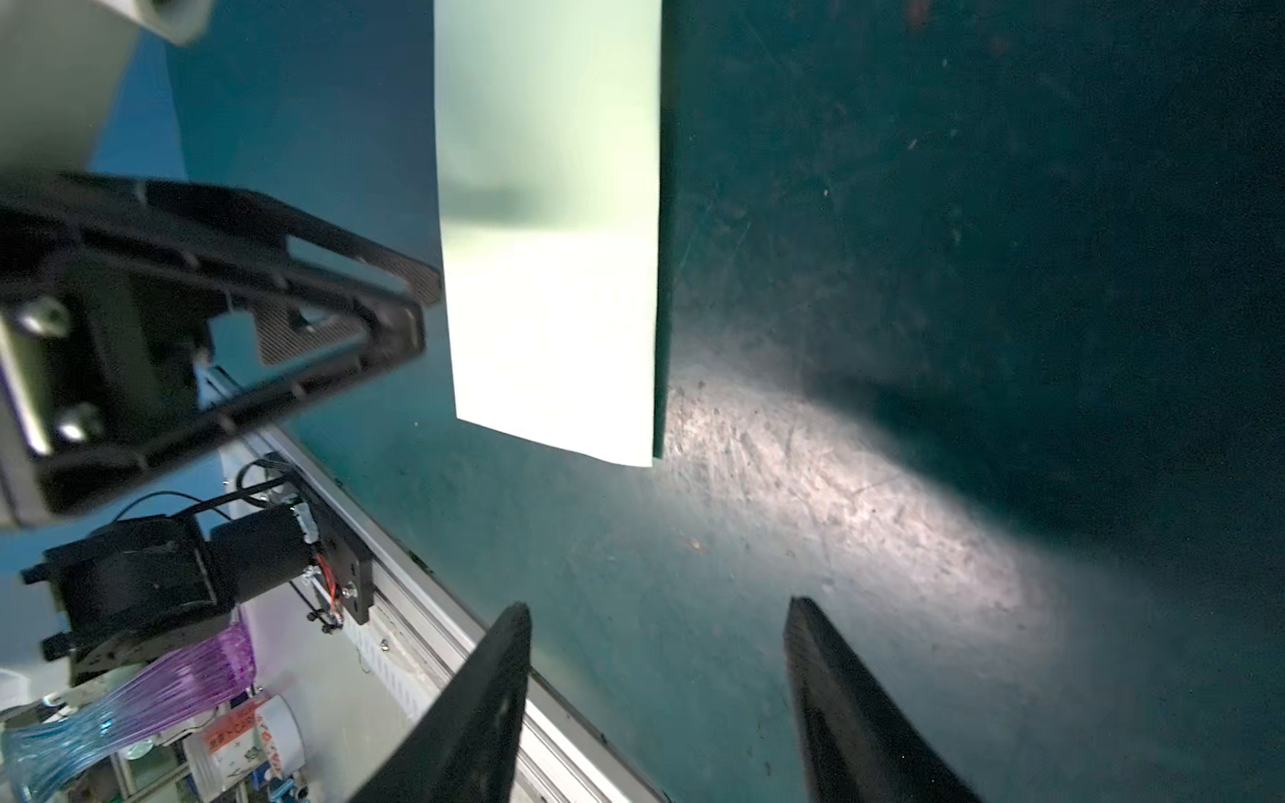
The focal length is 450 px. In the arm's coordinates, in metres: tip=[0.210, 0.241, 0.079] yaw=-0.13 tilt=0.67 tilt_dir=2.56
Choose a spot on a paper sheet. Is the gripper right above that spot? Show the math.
Paper sheet: at (546, 76)
Going straight down, the gripper lands at: (761, 500)
Gap right in the image ≈ -0.090 m
Gap up in the image ≈ 0.138 m
Image right, in the arm's axes = (cos(yaw), sin(yaw)) = (cos(-0.13), sin(-0.13)) = (0.992, -0.130)
Image up, in the arm's axes = (-sin(yaw), cos(yaw)) = (0.130, 0.992)
Move = gap right · image right + gap up · image up = -0.090 · (0.992, -0.130) + 0.138 · (0.130, 0.992) = (-0.071, 0.149) m
New position = tip + move = (0.210, 0.241) + (-0.071, 0.149) = (0.139, 0.390) m
Length of the move = √((-0.071)² + 0.149²) = 0.165 m
Lined up (within 0.02 m)? 0.165 ≥ 0.02, so no
